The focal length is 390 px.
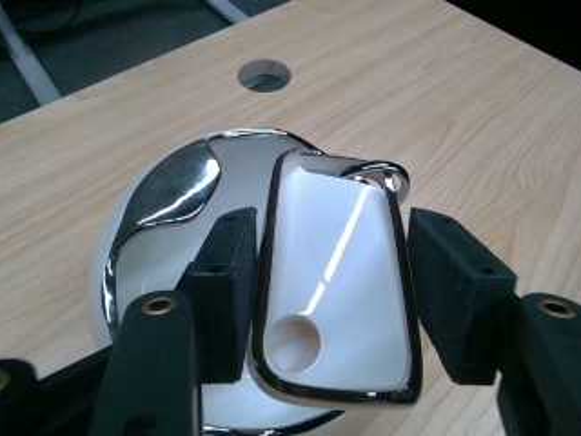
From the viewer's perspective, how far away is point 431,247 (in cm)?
8.8

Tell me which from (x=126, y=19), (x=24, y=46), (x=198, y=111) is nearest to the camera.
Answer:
(x=198, y=111)

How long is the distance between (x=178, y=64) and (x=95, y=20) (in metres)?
1.41

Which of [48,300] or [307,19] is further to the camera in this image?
[307,19]

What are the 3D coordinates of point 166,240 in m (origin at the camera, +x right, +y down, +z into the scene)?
(-0.043, 0.008, 0.138)

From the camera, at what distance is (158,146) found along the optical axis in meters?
0.31

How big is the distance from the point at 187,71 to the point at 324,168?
11.03 inches

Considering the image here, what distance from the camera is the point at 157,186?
0.14m

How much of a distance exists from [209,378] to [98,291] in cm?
7.4

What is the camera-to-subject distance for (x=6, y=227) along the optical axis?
0.27 m

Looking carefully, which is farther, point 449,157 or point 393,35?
point 393,35

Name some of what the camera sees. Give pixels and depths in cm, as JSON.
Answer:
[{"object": "glossy white lever", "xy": [336, 280], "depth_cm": 9.5}]

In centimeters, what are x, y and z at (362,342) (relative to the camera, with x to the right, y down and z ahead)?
(1.6, 2.8, 8.7)

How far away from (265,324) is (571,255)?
0.27 metres

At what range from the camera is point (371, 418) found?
0.21 metres

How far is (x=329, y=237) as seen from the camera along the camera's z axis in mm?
105

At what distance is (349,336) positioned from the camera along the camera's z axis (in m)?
0.09

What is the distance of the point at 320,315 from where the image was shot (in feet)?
0.30
